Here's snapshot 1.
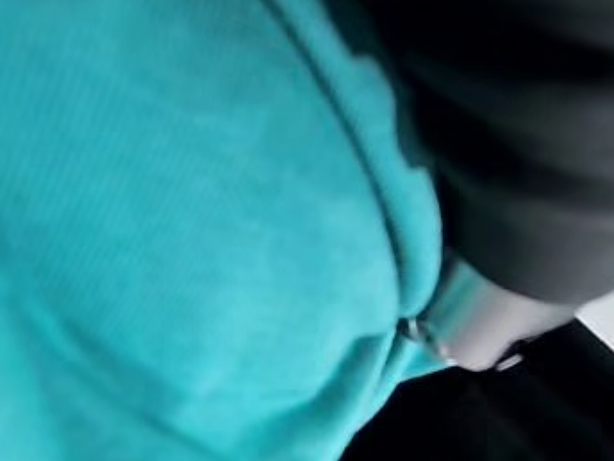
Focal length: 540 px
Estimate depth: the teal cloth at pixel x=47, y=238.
68 millimeters
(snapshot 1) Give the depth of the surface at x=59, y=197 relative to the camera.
67 millimeters
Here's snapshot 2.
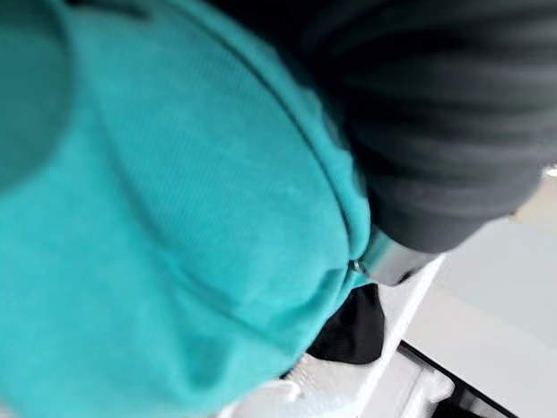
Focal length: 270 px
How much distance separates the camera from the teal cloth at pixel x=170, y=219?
68 millimeters
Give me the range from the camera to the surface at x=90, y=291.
64 millimeters
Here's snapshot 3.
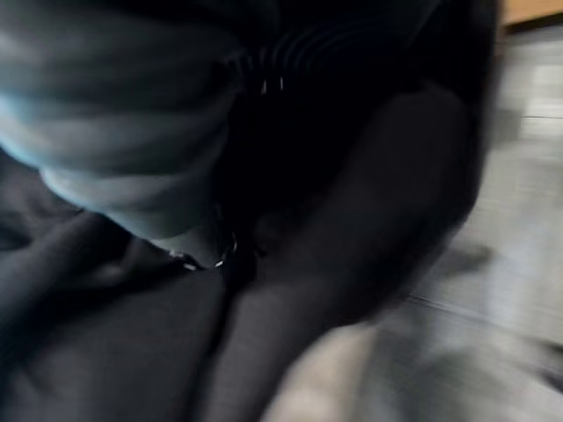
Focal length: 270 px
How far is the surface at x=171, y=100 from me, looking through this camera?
82 millimeters
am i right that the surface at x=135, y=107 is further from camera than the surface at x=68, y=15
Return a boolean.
True
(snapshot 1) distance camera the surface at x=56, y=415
74 millimeters
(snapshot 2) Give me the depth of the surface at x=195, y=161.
67 millimeters
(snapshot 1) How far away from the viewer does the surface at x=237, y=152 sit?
73 millimeters
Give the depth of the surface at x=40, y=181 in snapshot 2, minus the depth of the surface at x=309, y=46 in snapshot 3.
-34 millimeters
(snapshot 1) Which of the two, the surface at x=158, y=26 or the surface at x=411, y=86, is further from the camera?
The surface at x=411, y=86
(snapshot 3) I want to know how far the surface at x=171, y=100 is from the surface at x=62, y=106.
28 millimeters
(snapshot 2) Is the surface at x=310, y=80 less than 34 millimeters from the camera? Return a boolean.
False
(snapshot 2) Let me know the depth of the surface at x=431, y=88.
65 millimeters
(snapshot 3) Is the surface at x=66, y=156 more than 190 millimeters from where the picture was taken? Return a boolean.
False
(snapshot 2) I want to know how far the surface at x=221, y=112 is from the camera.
66 millimeters
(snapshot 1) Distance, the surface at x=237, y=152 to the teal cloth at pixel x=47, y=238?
27 millimeters
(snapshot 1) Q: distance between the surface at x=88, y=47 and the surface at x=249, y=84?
20 millimeters
